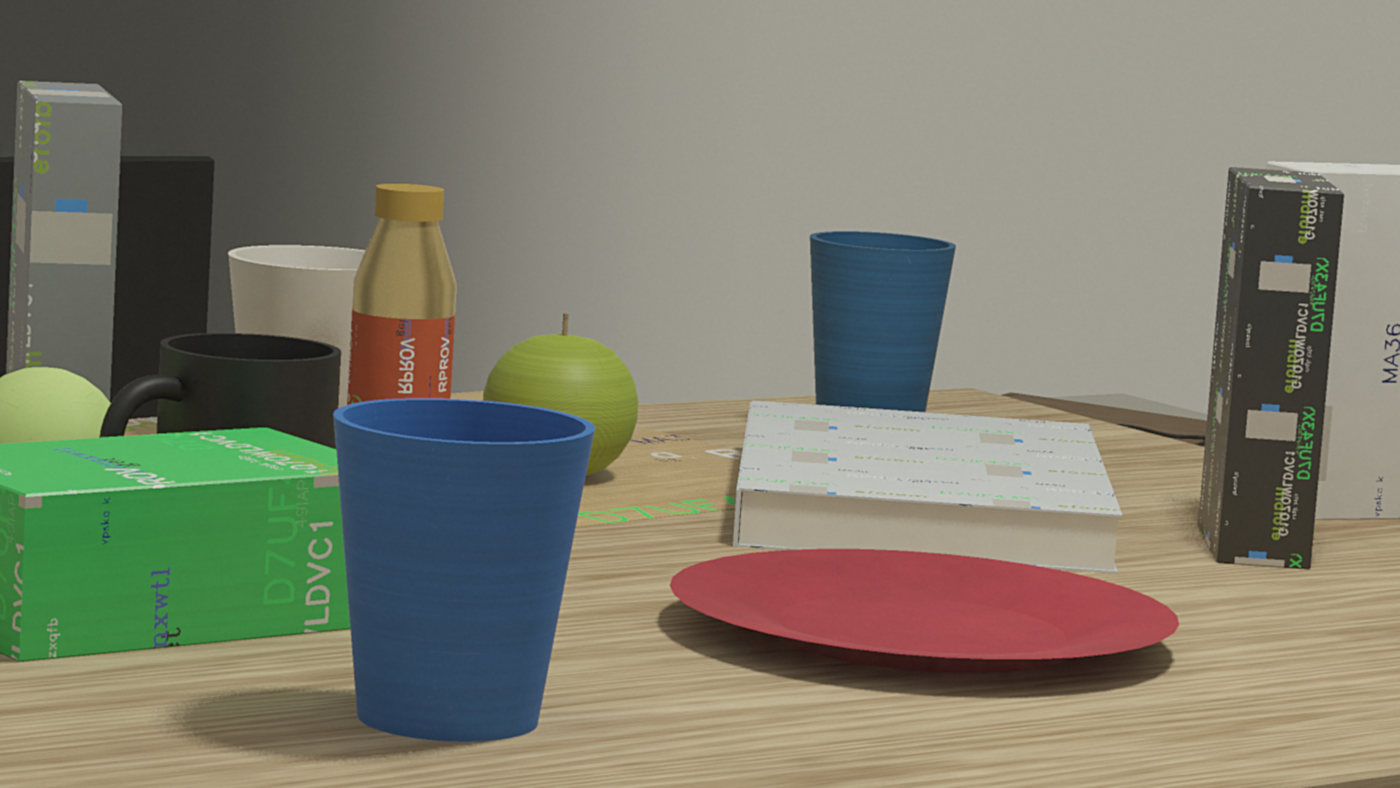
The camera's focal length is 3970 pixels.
Query: The cup at 456,559 vs point 724,422, which is nearer the lens?
Result: The cup at 456,559 is closer to the camera.
Query: The box at 167,542 and the book at 925,486: how much farther off is the second one?
Result: By about 0.29 meters.
Query: closer one? point 885,332 / point 71,503
Result: Pretty sure it's point 71,503.
